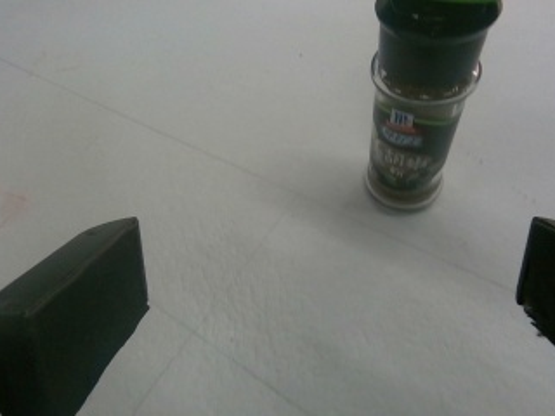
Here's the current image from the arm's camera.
Which is farther away in this picture, the spot at pixel (150, 352) or the spice jar @ (424, 113)? The spot at pixel (150, 352)
Say the depth of the spot at pixel (240, 162). I need it in inches. Roughly is fine. 9 inches
What's the depth of the spot at pixel (543, 120) in this frame? I need it in inches. Roughly is fine. 9 inches
How far off is the spot at pixel (385, 333) from the spice jar @ (424, 113)? I need it in inches. Roughly is fine. 4 inches
depth of the spot at pixel (273, 371)
I need it in inches. Roughly is fine. 6 inches
Find the real distance, not the image one, between the spot at pixel (302, 236) and the spot at pixel (117, 141). I need it in inches. Roughly is fine. 6 inches
